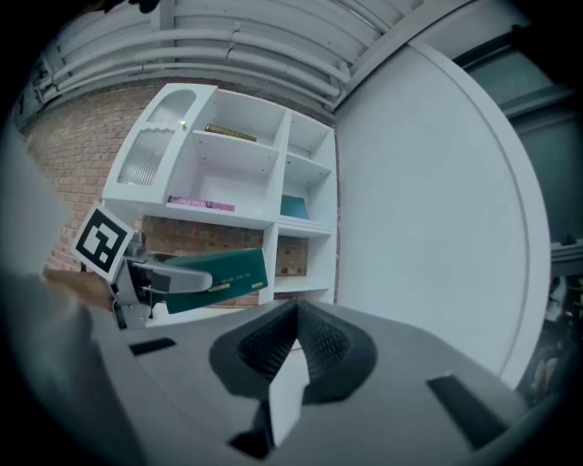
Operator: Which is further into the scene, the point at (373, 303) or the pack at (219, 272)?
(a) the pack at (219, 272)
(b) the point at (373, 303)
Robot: (b) the point at (373, 303)
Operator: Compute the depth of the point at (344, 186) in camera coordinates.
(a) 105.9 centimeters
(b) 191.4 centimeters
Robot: (a) 105.9 centimeters
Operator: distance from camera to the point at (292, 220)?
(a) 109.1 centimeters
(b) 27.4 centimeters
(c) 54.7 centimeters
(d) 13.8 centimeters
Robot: (c) 54.7 centimeters
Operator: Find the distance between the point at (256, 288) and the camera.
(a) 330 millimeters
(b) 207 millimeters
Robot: (b) 207 millimeters
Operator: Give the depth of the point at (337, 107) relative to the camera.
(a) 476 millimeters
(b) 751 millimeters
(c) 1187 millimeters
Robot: (c) 1187 millimeters
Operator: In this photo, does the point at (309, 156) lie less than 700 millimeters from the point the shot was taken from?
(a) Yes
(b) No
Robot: (b) No
